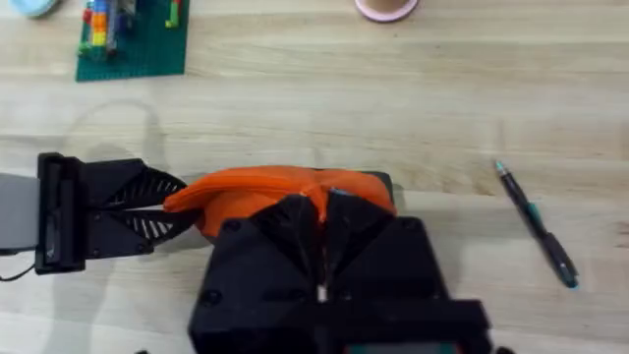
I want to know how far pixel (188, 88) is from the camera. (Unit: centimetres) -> Estimated at 47.5 centimetres.
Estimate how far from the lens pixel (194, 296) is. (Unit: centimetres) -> That's 41.9 centimetres.
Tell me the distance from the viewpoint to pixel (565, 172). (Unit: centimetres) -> Looks like 38.6 centimetres.
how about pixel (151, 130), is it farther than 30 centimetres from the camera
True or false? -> true
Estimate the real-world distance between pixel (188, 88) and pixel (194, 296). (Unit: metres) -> ~0.263 metres
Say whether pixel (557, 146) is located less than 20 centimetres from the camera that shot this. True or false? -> false
